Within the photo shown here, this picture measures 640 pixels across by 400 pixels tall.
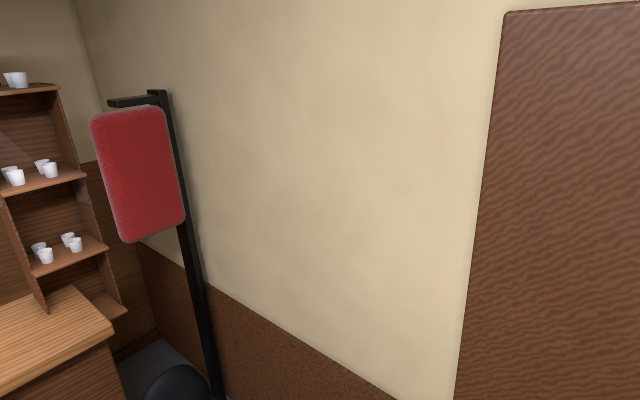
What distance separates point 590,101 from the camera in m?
0.70

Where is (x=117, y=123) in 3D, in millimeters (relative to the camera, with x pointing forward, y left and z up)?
(1421, 769, 291)

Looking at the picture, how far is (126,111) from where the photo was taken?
57.36 inches

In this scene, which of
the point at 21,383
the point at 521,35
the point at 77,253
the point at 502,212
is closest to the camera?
the point at 521,35

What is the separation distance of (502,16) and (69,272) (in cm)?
196.2

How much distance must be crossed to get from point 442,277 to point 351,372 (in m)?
0.66

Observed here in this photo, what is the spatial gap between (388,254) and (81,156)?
201.7cm

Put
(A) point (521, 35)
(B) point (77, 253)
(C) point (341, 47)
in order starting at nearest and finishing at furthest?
(A) point (521, 35) → (C) point (341, 47) → (B) point (77, 253)

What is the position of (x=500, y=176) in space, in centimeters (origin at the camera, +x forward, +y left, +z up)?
(85.0, -41.0, 5.3)

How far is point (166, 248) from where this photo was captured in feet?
7.61

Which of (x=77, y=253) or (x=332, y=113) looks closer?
(x=332, y=113)

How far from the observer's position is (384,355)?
1330 millimetres

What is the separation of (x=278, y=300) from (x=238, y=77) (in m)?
0.95

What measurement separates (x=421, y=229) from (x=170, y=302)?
2.05 meters

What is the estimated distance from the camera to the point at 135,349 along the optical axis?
2.76 m

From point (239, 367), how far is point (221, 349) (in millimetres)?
166

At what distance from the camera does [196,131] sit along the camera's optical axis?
5.444ft

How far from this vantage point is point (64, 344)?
1400 millimetres

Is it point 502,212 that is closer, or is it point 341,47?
point 502,212

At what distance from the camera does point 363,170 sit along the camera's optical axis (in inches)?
44.25

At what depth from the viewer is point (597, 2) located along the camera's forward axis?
664 mm

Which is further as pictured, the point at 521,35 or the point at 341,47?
the point at 341,47

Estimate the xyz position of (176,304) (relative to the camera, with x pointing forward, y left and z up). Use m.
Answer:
(2.464, 0.945, -0.688)
